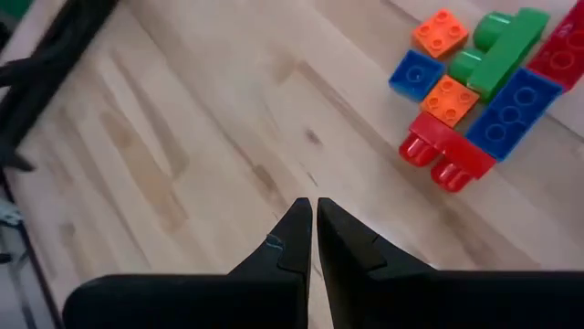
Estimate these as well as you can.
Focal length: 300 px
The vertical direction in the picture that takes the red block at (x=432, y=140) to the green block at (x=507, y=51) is up.
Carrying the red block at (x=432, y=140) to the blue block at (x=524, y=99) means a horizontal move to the right in the frame.
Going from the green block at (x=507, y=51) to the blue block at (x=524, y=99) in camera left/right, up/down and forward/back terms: 0.01 m right, 0.03 m down and 0.00 m forward.
